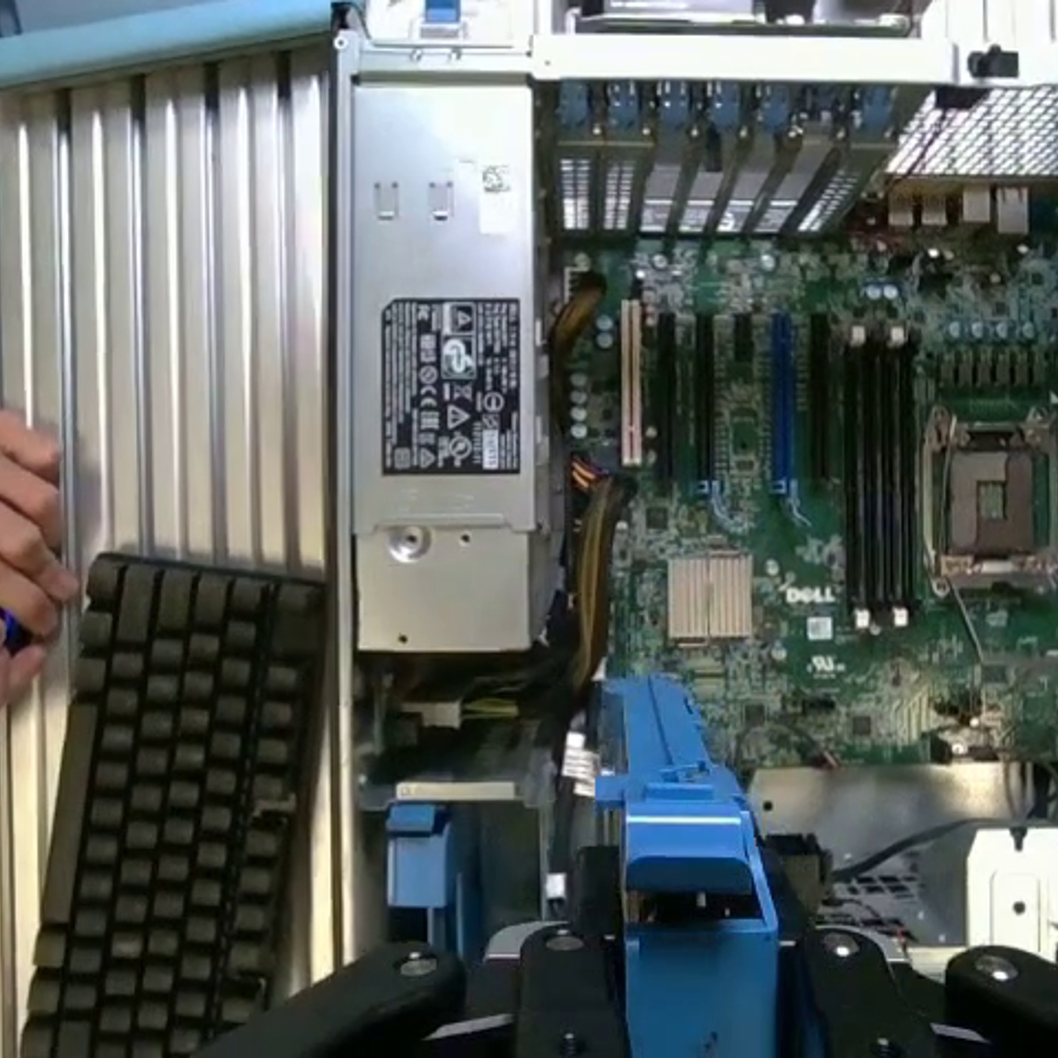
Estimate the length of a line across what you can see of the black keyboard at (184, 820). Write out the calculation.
Real size ≈ 12.2 cm
Opposite edges: (57, 802), (290, 836)
Size in the image = √((290 − 57)² + (836 − 802)²) = 235 px
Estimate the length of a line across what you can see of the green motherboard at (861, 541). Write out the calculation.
Real size ≈ 28.8 cm
Opposite edges: (850, 236), (869, 761)
Size in the image = √((869 − 850)² + (761 − 236)²) = 525 px
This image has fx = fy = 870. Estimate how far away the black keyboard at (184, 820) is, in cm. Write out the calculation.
Distance = focal length × real size / size in the image = 870 × 12.2 / 235 = 45.2 cm
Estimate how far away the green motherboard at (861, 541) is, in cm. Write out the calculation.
Distance = focal length × real size / size in the image = 870 × 28.8 / 525 = 47.7 cm
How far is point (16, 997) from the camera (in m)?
0.484
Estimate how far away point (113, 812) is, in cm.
44.6
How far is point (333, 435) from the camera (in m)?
0.314
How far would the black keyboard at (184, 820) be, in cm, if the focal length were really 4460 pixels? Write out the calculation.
Distance = focal length × real size / size in the image = 4460 × 12.2 / 235 = 231.5 cm
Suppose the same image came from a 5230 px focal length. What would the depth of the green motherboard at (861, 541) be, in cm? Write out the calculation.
Distance = focal length × real size / size in the image = 5230 × 28.8 / 525 = 286.9 cm
